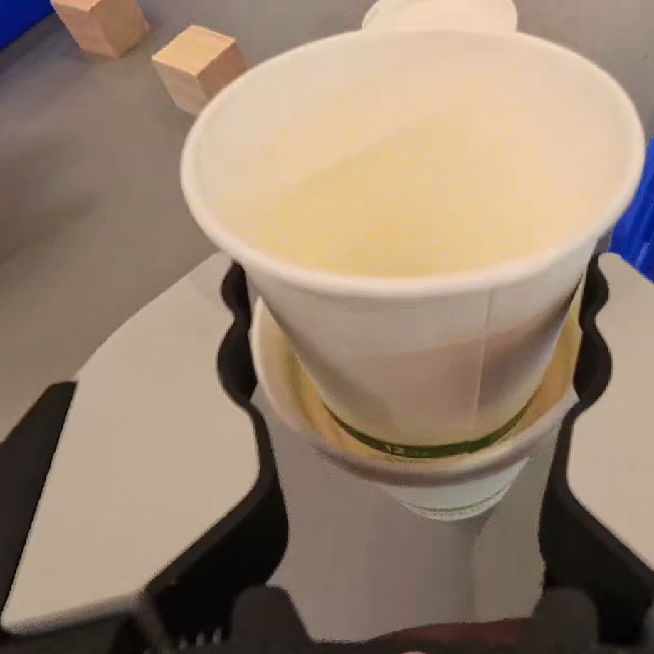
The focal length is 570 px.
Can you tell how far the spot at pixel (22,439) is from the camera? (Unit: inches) 3.4 inches.
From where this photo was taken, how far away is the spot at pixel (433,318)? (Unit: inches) 3.5 inches.
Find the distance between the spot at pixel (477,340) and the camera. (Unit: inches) 3.8 inches.
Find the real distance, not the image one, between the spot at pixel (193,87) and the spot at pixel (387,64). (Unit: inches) 10.6 inches.
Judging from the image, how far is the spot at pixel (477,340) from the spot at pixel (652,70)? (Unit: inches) 13.1 inches.
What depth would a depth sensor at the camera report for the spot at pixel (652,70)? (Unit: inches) 12.7 inches.
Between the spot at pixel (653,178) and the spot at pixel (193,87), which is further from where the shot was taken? The spot at pixel (193,87).
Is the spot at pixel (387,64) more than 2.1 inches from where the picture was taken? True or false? True.
